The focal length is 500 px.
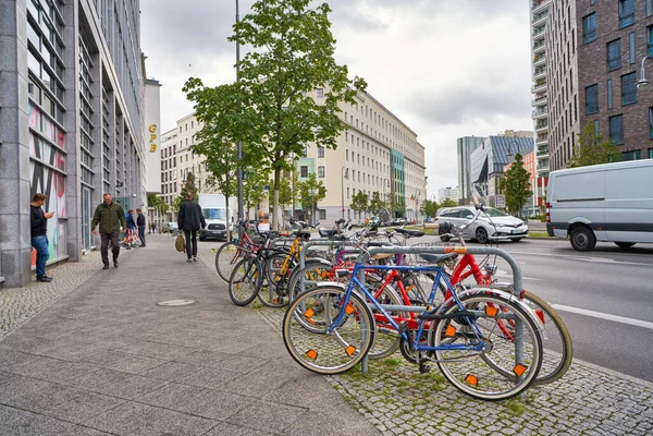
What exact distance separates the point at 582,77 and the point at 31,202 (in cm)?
3829

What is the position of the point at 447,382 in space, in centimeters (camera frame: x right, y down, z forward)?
(86, 117, 355)

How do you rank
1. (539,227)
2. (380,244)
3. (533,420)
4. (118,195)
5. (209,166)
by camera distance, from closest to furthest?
(533,420)
(380,244)
(209,166)
(118,195)
(539,227)

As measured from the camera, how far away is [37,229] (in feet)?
31.0

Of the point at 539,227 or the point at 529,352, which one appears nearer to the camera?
the point at 529,352

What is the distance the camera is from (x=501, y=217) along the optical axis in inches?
784

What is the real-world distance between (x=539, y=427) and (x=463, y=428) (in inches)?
16.9

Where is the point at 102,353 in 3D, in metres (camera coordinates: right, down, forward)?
(-2.02, 1.22, 4.50)

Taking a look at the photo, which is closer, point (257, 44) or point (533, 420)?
point (533, 420)

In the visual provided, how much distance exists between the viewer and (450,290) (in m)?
3.54

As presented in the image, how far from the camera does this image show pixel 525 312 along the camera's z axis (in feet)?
10.4

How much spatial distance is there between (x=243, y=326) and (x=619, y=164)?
12541 millimetres

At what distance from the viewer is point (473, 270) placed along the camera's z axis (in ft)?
13.0

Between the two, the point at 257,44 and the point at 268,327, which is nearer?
the point at 268,327

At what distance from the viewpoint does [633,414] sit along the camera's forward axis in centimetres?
298

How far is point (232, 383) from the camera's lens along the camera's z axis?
3.64 m

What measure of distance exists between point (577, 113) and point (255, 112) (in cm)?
3463

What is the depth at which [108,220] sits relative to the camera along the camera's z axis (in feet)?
40.5

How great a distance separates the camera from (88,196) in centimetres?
1848

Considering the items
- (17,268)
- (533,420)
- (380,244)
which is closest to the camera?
(533,420)

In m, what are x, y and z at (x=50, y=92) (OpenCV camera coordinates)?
(-6.92, -3.16, 12.52)

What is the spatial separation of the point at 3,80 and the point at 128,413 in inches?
318

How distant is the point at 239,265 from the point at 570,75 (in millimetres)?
42649
